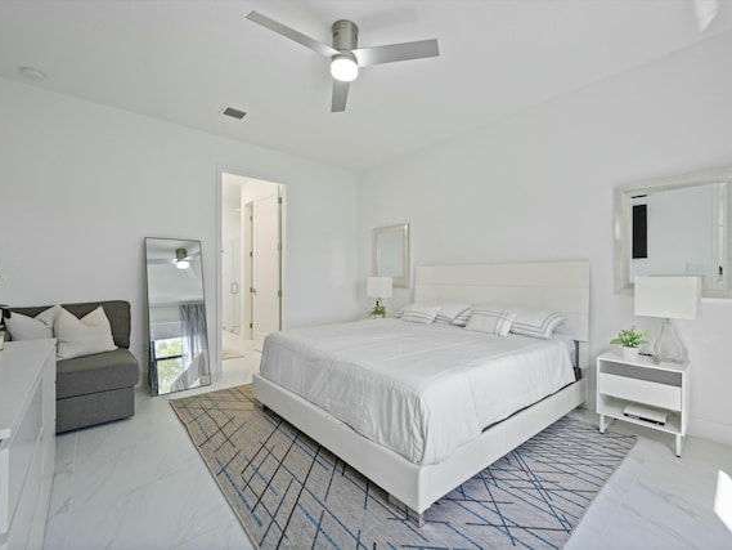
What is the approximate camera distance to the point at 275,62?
2.83 metres

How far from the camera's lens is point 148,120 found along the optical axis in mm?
3911

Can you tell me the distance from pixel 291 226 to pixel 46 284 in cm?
264

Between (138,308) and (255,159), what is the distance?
225 centimetres

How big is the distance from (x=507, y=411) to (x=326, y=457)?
120 cm

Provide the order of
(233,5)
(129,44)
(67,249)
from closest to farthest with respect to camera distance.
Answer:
(233,5), (129,44), (67,249)

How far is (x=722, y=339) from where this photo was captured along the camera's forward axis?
2.39m

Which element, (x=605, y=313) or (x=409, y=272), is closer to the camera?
(x=605, y=313)

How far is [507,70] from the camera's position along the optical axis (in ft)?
9.27

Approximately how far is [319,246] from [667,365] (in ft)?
13.9

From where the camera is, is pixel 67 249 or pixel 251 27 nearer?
pixel 251 27

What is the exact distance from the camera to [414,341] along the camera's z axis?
2.74 m

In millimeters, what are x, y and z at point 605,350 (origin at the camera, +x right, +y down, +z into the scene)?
(2078, 658, 2940)

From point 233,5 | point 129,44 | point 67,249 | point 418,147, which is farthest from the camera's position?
point 418,147

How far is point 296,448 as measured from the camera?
2.44 m

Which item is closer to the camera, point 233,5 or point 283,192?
point 233,5

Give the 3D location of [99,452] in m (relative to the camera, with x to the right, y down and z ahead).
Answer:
(-1.77, 1.19, 2.45)

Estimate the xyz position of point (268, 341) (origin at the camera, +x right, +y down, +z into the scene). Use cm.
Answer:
(-83, 58, 308)

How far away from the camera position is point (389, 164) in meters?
5.21

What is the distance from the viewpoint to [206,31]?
8.19 ft

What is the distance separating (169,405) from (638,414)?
387cm

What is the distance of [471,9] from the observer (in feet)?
7.20

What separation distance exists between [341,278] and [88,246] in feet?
10.1
